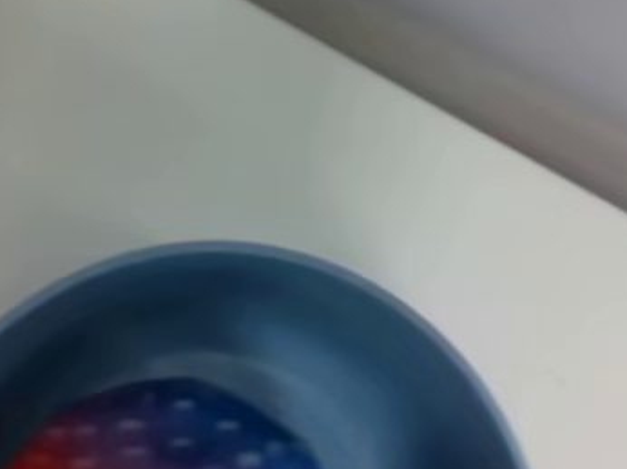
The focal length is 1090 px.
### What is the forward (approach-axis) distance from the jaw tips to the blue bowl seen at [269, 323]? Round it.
That'd be 10 cm.

